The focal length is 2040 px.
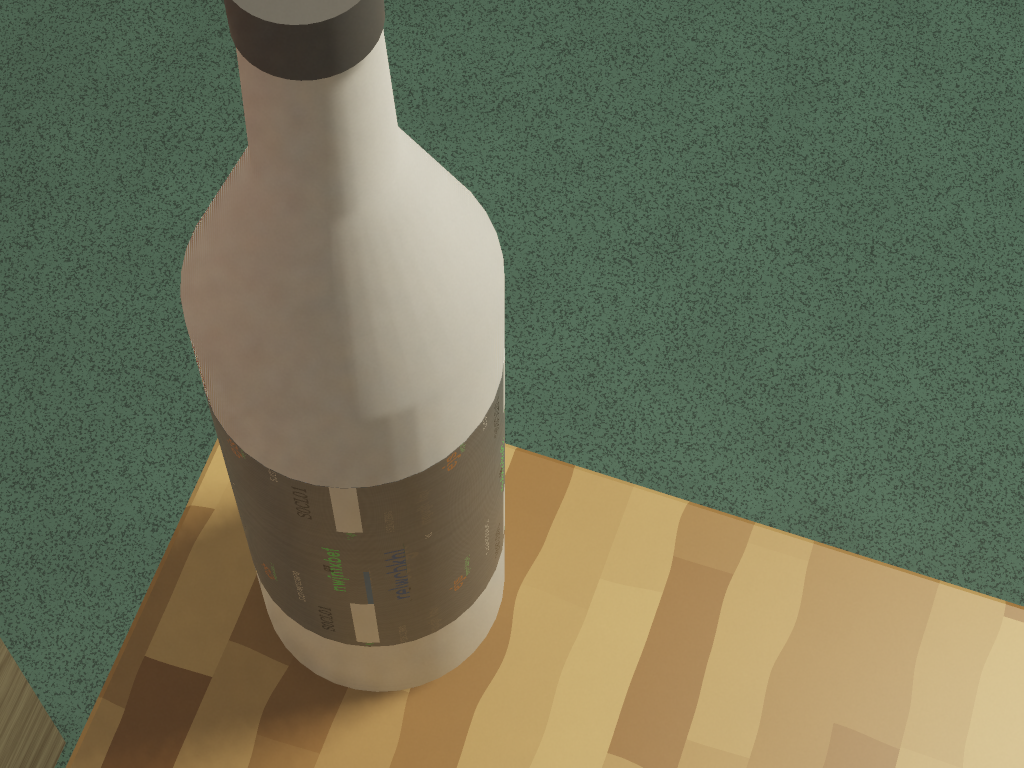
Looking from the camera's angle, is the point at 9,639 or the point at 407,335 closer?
the point at 407,335

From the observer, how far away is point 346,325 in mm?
443

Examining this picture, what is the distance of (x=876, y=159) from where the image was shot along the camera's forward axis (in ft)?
4.97

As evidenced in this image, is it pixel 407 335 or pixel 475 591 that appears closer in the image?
pixel 407 335

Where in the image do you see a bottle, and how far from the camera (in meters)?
[352, 357], 0.449 meters

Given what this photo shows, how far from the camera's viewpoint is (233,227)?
44.2cm

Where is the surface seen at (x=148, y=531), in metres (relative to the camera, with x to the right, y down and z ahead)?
(-0.245, 0.099, 1.373)

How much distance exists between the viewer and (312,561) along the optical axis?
1.768ft

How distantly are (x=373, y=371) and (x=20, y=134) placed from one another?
1.14 m

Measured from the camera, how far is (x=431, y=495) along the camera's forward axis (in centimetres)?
51.0

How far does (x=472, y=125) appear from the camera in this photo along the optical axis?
5.009ft

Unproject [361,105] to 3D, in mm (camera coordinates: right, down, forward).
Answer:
(-29, -54, 398)

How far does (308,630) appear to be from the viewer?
59.3cm

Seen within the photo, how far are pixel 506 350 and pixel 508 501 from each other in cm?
78.6

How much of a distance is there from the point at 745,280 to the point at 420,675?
0.88 meters

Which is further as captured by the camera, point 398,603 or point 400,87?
point 400,87

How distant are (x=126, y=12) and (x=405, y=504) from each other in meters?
1.15

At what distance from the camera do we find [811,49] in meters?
1.56
